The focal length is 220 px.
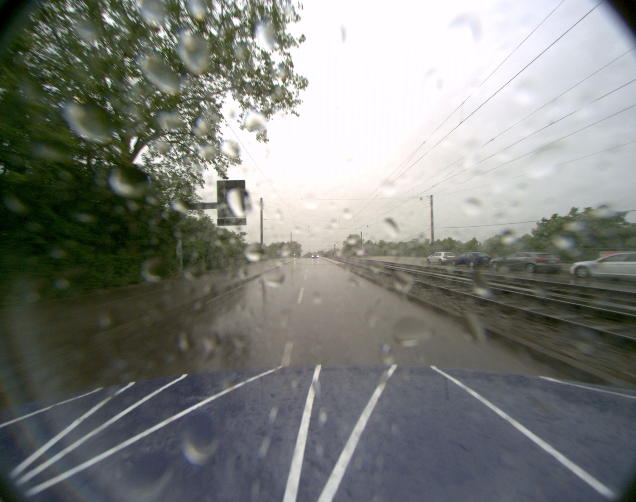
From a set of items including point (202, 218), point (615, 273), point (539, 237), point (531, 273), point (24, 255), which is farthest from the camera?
point (539, 237)

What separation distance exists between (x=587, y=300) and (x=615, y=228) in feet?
78.4

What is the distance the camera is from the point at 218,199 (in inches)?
584

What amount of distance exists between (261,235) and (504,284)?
35951 millimetres

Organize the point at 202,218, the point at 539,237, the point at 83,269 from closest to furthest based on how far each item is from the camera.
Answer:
1. the point at 83,269
2. the point at 202,218
3. the point at 539,237

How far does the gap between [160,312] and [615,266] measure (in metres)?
19.5

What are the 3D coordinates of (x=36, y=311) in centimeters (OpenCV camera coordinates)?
(-778, 160, 615)

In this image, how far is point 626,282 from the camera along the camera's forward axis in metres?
11.7

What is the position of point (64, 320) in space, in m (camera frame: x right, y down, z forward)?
(-6.13, 1.62, 5.37)

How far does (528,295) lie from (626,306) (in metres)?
2.09

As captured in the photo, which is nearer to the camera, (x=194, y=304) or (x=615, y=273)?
(x=194, y=304)

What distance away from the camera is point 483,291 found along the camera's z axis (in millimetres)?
7547

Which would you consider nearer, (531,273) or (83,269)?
(83,269)

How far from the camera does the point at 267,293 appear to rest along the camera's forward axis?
9467mm

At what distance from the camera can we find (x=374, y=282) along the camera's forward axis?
10.4 m

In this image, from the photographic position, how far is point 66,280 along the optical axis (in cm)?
720

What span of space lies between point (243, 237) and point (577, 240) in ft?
118

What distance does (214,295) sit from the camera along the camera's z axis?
340 inches

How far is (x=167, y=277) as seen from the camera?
41.0 feet

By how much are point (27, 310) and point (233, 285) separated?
6.17m

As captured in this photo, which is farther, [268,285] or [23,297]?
[268,285]

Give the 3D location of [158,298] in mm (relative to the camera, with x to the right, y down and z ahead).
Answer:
(-5672, 1598, 7891)

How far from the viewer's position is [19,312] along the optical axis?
6.05 m
